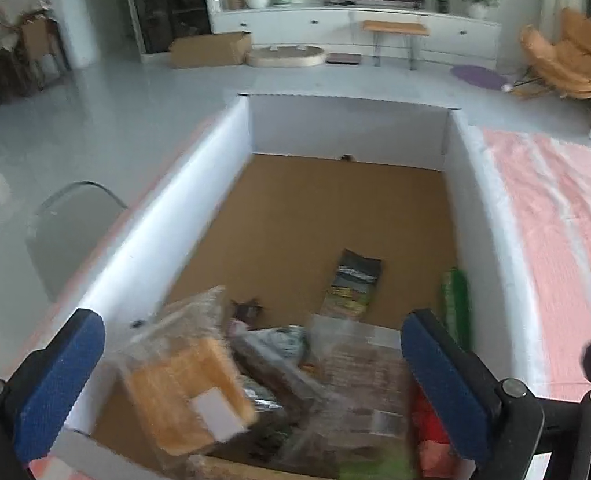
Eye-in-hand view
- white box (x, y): (182,188)
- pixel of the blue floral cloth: not in frame
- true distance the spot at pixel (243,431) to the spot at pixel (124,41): 178.6 inches
